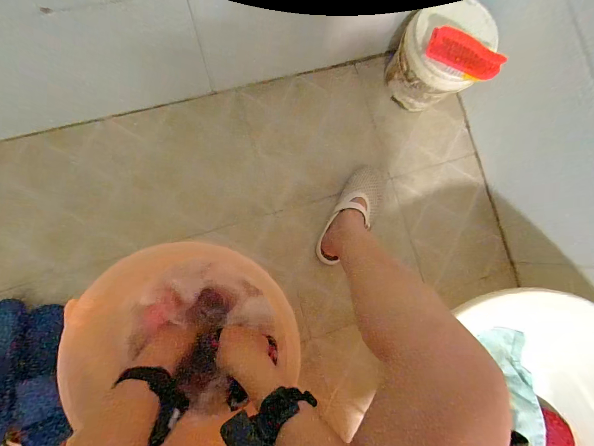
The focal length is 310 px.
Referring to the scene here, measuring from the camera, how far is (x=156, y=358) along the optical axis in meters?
0.51

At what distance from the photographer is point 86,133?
663 mm

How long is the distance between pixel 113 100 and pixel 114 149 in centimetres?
10.3

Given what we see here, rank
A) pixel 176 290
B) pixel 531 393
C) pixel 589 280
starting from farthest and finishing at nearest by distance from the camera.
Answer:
pixel 531 393 → pixel 589 280 → pixel 176 290

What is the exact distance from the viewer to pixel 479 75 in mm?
586

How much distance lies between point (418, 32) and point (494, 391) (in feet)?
2.02

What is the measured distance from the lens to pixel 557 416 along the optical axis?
0.68 meters

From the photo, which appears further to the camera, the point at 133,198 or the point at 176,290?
the point at 133,198

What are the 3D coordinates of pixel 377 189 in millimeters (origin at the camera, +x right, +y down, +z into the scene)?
(193, -79, 737)

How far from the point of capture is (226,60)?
675 millimetres

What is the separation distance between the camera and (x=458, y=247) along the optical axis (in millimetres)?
790

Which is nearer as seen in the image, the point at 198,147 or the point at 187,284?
the point at 187,284

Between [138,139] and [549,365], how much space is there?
1032mm

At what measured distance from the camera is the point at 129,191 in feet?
2.29

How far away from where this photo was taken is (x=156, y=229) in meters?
0.70

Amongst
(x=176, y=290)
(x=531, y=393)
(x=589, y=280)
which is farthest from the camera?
(x=531, y=393)

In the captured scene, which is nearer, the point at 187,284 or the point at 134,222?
the point at 187,284

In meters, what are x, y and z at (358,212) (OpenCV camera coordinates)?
(0.129, -0.022, 0.646)

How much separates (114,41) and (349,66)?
505mm

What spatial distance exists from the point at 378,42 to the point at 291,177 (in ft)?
1.23

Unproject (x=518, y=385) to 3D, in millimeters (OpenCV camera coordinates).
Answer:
(503, 369, 699)

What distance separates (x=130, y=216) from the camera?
2.282 ft

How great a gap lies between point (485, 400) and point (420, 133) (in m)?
0.62
